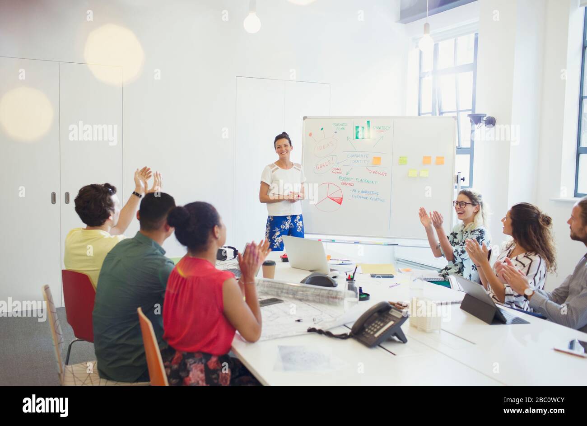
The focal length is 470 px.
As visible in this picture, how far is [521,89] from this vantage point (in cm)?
469

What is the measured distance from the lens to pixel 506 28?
4711mm

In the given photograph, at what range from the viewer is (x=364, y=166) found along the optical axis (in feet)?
15.6

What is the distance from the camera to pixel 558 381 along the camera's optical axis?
1521 mm

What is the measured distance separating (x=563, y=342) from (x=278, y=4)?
191 inches

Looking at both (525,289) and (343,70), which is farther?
(343,70)

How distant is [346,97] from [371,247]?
6.66 ft

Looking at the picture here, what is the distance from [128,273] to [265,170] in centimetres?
273

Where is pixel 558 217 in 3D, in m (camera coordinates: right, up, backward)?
(2.58, -0.05, -4.59)

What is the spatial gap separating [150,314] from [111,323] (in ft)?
0.54

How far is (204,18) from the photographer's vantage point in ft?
16.8

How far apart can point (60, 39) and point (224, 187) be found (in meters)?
2.18

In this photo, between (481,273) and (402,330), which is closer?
(402,330)

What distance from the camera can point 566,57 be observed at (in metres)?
4.54

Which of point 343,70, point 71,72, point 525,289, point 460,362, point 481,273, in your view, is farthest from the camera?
point 343,70

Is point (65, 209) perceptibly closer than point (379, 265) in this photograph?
No

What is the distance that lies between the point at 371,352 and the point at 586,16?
4.48 meters

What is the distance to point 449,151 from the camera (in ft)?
15.1

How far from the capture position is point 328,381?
151 cm

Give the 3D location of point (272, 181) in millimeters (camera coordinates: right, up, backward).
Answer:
(-205, 309, -4602)

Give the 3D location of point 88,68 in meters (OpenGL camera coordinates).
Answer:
(-2.03, 1.43, -4.67)

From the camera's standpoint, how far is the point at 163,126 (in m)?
5.02

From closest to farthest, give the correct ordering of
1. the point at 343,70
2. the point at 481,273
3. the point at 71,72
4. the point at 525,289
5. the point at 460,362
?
1. the point at 460,362
2. the point at 525,289
3. the point at 481,273
4. the point at 71,72
5. the point at 343,70
